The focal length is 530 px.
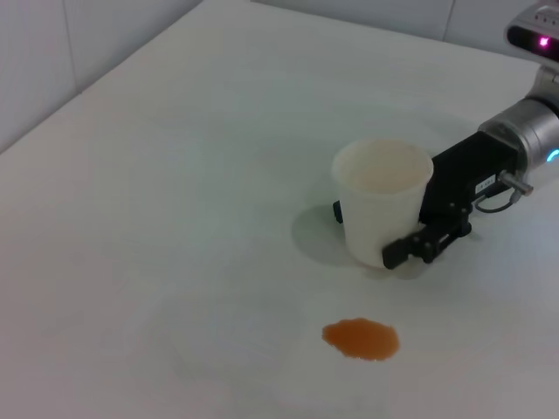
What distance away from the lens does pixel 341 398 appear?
1.090ft

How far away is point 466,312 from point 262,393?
0.558 feet

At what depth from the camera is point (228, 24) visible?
0.769m

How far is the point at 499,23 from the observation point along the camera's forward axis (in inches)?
29.89

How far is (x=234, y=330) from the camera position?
1.188 ft

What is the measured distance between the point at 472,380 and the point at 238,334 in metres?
0.158

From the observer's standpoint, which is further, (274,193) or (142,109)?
(142,109)

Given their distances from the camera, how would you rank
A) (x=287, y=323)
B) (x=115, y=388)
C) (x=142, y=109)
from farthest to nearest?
1. (x=142, y=109)
2. (x=287, y=323)
3. (x=115, y=388)

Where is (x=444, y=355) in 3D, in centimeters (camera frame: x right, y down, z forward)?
(11.6, 9.8, 36.6)

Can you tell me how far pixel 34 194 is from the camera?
0.443 meters

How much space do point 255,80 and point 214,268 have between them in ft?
1.040

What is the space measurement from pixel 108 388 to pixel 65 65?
35.7 centimetres

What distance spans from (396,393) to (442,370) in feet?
0.130

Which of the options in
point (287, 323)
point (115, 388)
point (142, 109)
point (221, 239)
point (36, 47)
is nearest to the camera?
point (115, 388)

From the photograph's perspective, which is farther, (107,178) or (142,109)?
(142,109)

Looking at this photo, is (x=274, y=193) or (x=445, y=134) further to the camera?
(x=445, y=134)

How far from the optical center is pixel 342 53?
2.410 feet

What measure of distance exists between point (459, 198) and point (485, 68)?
42.8 centimetres

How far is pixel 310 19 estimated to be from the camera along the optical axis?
32.21 inches

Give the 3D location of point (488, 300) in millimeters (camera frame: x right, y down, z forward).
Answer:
(164, 68, 411)

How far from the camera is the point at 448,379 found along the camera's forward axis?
35.2 centimetres

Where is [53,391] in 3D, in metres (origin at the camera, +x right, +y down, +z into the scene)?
(-0.128, 0.105, 0.314)

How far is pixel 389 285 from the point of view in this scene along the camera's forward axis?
0.410 meters
